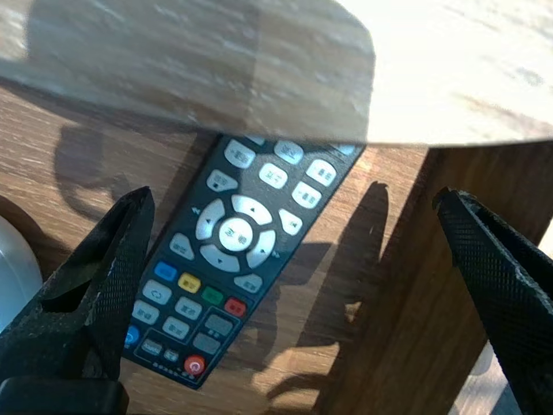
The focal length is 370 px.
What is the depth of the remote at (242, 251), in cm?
14.1
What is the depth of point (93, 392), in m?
0.057
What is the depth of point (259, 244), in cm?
14.1
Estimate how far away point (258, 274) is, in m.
0.144
